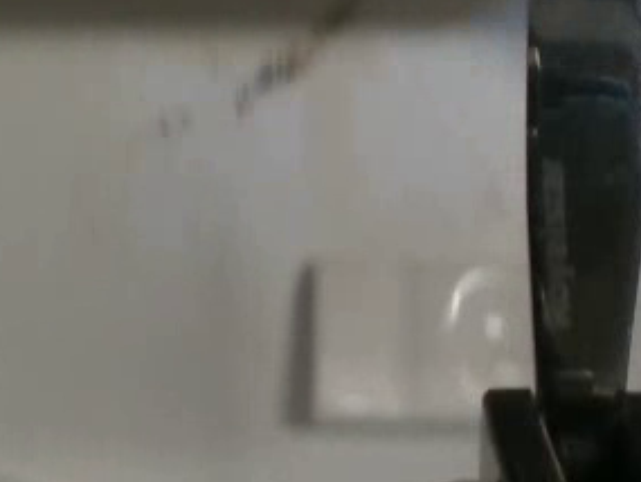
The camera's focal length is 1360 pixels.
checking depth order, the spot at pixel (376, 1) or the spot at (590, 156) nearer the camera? The spot at (590, 156).
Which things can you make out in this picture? There is a pale surface with dark smudges, a whitish rectangular plate-like thing, and long black glossy parts.
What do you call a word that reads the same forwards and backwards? A palindrome
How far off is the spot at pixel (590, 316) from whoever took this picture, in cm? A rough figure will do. Approx. 18 cm.
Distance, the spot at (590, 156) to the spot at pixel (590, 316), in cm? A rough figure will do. Approx. 2 cm.
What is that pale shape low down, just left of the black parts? It is a blurry whitish rectangular thing, like a plate or panel, with a shiny rounded feature on its right side.
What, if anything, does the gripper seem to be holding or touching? Possibly a long, dark, glossy object
